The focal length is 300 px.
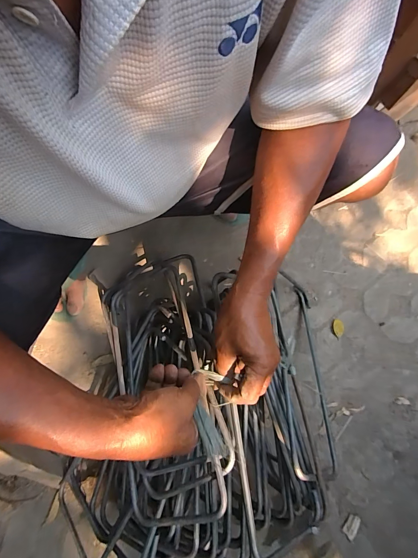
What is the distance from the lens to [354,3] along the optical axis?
225mm

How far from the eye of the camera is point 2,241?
29.7 centimetres

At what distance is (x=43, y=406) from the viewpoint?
0.234 m

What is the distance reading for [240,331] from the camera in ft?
1.129

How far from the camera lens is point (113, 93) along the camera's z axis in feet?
0.684

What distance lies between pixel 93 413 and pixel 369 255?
0.690 meters

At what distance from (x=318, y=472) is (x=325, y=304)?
339 millimetres

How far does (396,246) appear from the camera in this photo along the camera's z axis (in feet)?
2.413

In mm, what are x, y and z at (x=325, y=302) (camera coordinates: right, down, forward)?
(257, 52, 688)

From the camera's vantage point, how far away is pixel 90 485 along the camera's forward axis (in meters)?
0.541

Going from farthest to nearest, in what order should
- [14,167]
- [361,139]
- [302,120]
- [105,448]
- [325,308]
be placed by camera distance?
1. [325,308]
2. [361,139]
3. [302,120]
4. [105,448]
5. [14,167]

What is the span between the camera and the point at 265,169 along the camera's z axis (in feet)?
1.102

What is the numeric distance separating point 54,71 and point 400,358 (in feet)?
2.550

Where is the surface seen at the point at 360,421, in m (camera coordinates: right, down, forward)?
(0.309, 0.290, 0.645)

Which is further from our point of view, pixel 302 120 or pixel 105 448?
pixel 302 120

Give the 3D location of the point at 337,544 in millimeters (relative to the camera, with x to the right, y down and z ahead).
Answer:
(234, 486, 581)

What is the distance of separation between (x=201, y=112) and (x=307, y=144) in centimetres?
11.9

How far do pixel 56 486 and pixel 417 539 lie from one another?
677mm

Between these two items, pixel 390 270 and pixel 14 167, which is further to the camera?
pixel 390 270

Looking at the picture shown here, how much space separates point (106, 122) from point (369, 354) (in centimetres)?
67.2

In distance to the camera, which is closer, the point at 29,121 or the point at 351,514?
the point at 29,121

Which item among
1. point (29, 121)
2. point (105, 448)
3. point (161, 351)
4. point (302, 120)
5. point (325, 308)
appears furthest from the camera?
point (325, 308)

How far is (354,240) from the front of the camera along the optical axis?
2.398ft
